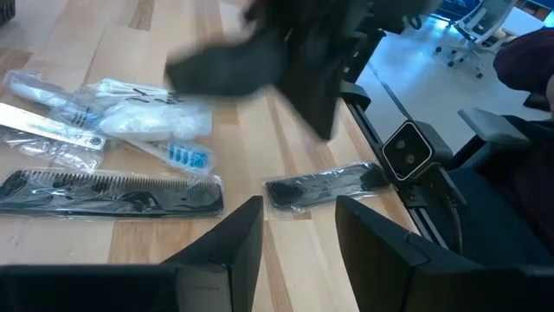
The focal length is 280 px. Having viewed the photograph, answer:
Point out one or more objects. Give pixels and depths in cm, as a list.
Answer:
- long black comb (108, 192): 18.2 cm
- white crinkly packet (151, 120): 20.9 cm

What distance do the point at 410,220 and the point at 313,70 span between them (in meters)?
0.165

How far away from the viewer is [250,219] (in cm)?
8.1

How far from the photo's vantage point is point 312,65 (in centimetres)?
16.7

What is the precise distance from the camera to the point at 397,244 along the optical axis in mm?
67

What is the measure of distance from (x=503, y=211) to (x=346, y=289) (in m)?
0.497

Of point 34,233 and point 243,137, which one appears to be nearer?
point 34,233

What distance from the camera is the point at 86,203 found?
0.173m

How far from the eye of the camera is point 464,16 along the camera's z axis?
348.3 centimetres

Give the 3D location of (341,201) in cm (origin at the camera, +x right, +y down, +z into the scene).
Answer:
(2.2, 1.5, 10.0)

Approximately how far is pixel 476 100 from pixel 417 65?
699 mm

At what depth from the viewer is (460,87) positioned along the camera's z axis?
118.01 inches

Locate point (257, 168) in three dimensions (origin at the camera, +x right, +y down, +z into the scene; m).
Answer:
(-0.018, 0.008, 0.236)

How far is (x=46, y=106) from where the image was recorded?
0.205 meters

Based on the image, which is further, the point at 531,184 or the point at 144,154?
the point at 531,184

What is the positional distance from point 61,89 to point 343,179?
0.251 meters

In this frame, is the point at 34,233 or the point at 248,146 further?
the point at 248,146

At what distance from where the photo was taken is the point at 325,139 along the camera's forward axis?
22.4 cm
